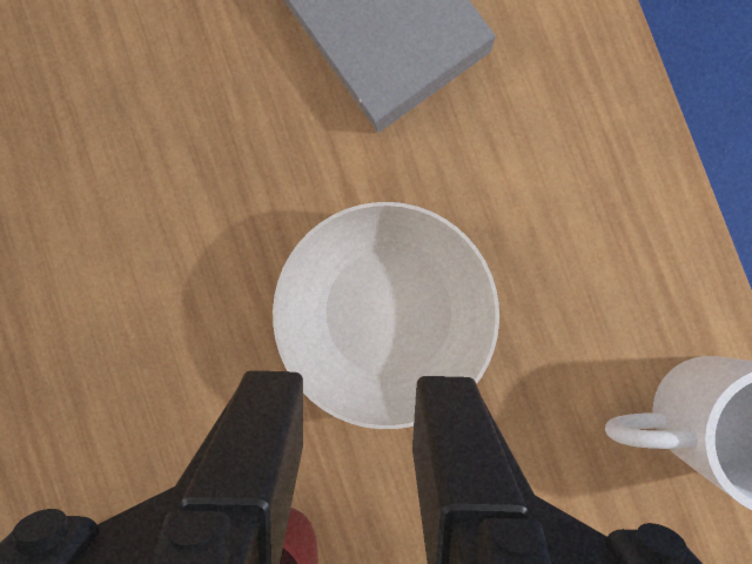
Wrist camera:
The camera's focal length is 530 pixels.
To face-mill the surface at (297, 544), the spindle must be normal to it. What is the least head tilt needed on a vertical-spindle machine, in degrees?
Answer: 89
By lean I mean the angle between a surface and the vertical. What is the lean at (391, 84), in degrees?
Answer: 90
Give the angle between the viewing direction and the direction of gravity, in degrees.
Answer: 5
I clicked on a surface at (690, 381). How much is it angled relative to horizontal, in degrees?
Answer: 87
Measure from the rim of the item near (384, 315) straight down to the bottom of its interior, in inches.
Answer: 1.7
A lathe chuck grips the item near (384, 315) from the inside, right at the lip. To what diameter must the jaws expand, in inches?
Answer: 5.4
